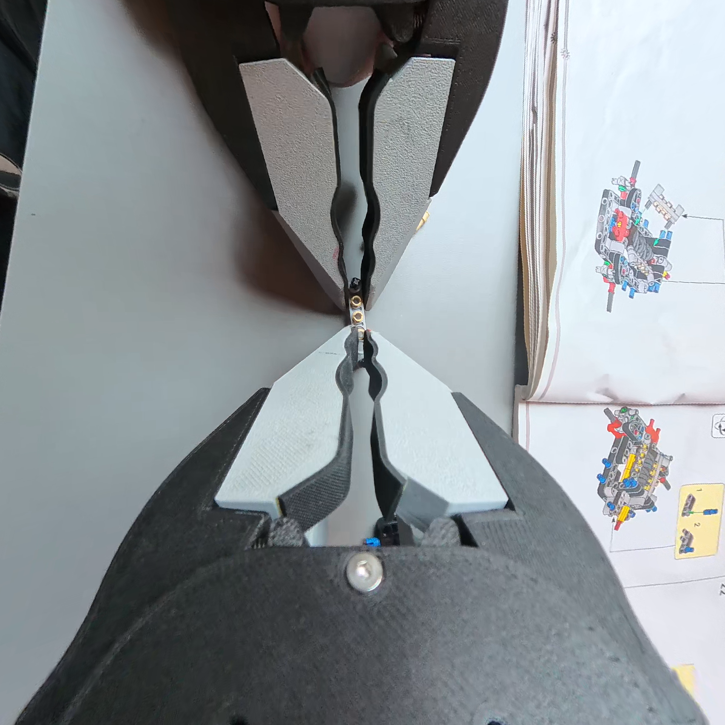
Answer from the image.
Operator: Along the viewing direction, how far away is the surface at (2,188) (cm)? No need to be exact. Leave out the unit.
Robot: 16
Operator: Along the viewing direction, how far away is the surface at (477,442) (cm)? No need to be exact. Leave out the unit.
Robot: 8
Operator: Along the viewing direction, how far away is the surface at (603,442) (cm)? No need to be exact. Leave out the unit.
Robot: 19
